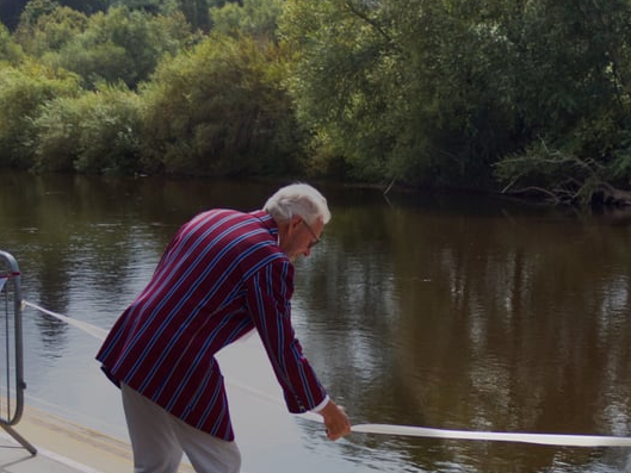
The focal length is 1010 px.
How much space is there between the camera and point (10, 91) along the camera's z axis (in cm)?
4467

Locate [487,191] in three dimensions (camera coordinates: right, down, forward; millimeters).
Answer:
(5417, -1430, 31828)

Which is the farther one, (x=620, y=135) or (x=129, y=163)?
(x=129, y=163)

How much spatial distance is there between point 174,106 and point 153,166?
8.42 feet

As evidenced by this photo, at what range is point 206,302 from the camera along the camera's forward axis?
3.61 m

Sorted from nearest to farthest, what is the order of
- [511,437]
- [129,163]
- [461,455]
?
[511,437], [461,455], [129,163]

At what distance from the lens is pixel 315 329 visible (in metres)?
12.1

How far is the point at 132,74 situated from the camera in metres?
66.9

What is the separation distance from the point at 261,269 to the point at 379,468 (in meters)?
4.08

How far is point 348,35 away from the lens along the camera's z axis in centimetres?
3119

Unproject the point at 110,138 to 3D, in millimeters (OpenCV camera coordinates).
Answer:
(-8321, -3967, 40603)

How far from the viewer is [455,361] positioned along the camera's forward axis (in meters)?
10.6

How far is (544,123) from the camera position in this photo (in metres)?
29.8

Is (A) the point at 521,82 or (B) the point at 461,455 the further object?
(A) the point at 521,82

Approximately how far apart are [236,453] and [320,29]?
29341 millimetres

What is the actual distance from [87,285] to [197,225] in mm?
11315

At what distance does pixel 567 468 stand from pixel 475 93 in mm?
23655

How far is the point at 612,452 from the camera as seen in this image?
7.78 meters

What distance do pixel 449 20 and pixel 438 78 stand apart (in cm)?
185

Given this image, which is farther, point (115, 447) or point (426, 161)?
point (426, 161)

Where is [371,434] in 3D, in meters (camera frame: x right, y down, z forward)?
(0.45, 1.59, 8.07)

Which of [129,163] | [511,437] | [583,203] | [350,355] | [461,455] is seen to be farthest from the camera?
[129,163]

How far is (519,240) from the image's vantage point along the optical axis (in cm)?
2075
